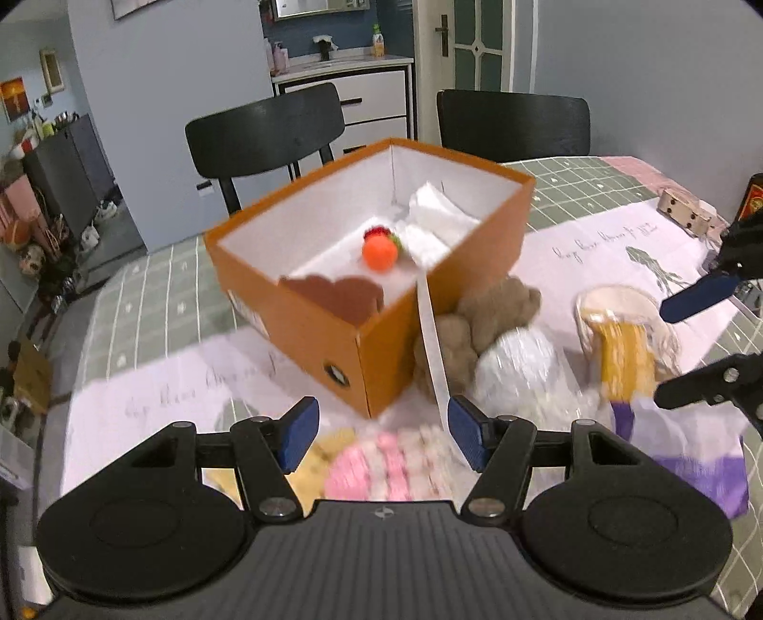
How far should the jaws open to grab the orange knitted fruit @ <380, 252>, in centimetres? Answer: Around 4.3 centimetres
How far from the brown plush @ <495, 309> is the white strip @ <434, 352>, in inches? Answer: Around 2.1 inches
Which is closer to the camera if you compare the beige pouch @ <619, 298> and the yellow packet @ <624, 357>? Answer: The yellow packet
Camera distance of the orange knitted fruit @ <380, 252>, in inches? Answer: Around 15.7 inches
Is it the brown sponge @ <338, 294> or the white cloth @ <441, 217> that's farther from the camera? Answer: The white cloth
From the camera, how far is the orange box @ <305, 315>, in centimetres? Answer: Around 24.1 centimetres
